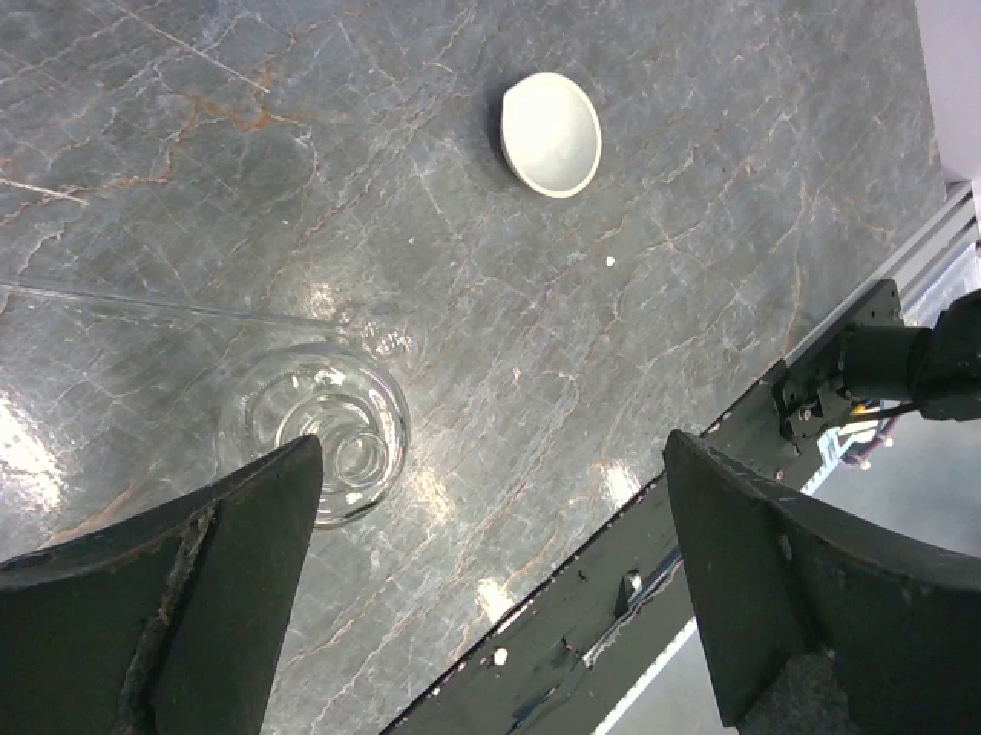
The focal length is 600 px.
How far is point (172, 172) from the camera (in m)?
0.25
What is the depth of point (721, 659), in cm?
11.1
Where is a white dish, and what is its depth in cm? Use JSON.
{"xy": [549, 123], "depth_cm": 33.0}
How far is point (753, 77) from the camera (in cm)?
44.5
